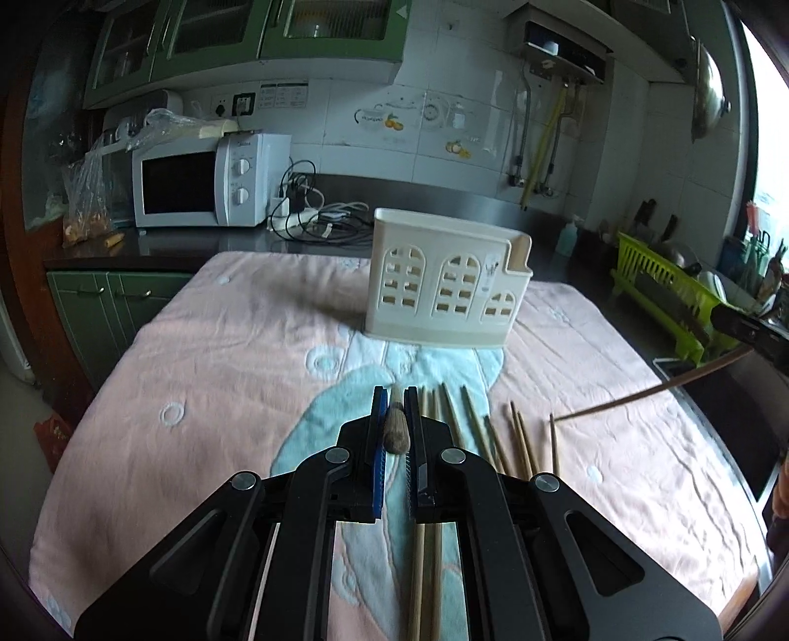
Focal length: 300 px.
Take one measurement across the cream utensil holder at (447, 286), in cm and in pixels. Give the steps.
Real size ≈ 15.9 cm
Opposite edges: (440, 347), (456, 219)
Apparent size = √((456 - 440)² + (347 - 219)²) = 129 px
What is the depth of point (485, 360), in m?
0.361
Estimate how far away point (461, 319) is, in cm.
35.7
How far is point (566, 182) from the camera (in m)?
1.017
